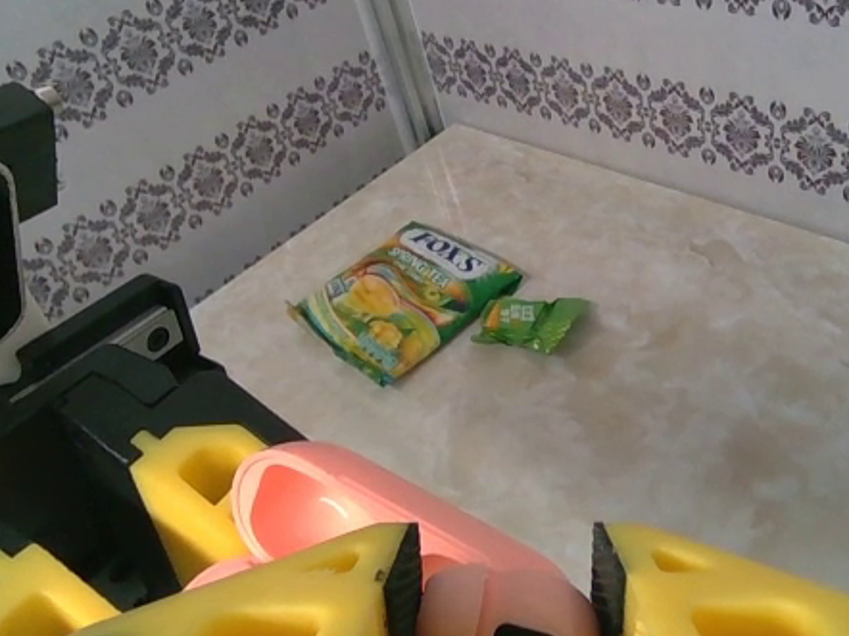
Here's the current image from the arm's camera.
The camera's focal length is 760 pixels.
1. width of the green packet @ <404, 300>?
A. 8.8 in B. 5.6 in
B
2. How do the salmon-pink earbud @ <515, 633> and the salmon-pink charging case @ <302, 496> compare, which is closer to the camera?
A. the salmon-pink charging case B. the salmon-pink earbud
B
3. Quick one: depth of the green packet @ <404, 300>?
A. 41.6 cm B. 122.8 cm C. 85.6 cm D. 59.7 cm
D
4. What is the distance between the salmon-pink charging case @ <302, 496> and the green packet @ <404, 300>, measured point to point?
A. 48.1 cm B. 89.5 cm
A
